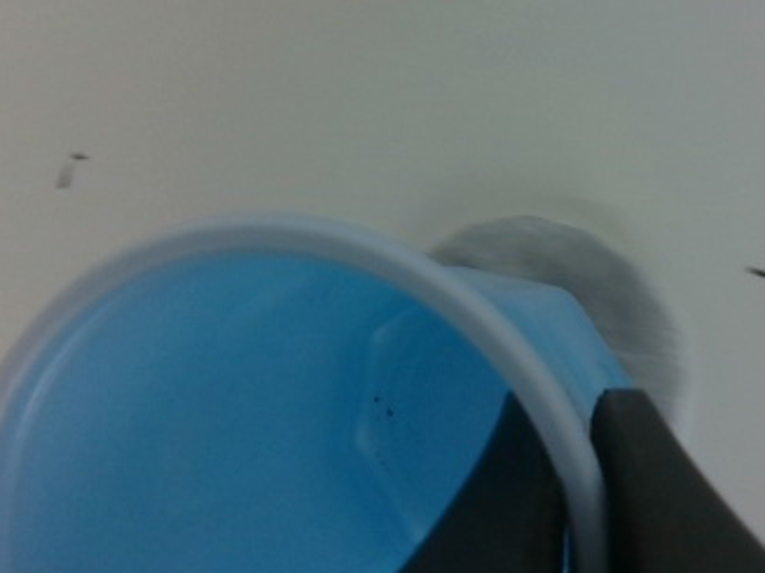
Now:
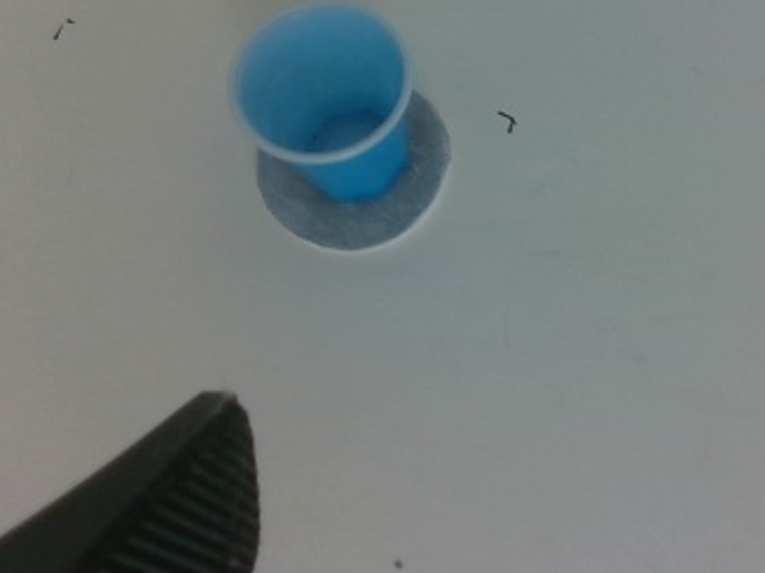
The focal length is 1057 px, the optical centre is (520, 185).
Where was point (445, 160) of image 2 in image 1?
[677, 367]
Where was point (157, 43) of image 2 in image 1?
[181, 214]
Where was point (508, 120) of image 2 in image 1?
out of view
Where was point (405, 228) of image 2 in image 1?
hidden
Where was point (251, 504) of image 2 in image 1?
on the gripper
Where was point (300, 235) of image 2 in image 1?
hidden
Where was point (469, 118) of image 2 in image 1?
[710, 279]
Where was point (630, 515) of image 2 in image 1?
out of view
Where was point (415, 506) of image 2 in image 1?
out of view
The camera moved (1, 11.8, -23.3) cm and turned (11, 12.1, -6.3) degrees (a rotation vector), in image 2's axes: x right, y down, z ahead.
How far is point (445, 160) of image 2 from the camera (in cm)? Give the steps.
Same point in image 1: (677, 367)
Lens distortion: small
Corrected for the turn = (677, 367) rotated by (-11, -12.1, 6.3) degrees = (421, 589)
Parallax in y = 589 - 160 = 429 px
Pixels from centre = 589 - 185 = 404 px
Depth = (focal length · move down - pixels from centre · move ahead) / parallax = (1057 · 11.8 - 404 · (-23.3)) / 429 = (12472.6 - (-9413.2)) / 429 = 21885.8 / 429 = 51.0 cm
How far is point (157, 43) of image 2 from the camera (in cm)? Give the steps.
Same point in image 1: (181, 214)
Lens distortion: small
Corrected for the turn = (181, 214) rotated by (-11, -12.1, 6.3) degrees = (-112, 379)
Parallax in y = 379 - 43 = 336 px
Pixels from centre = 379 - 185 = 194 px
Depth = (focal length · move down - pixels from centre · move ahead) / parallax = (1057 · 11.8 - 194 · (-23.3)) / 336 = (12472.6 - (-4520.2)) / 336 = 16992.8 / 336 = 50.6 cm
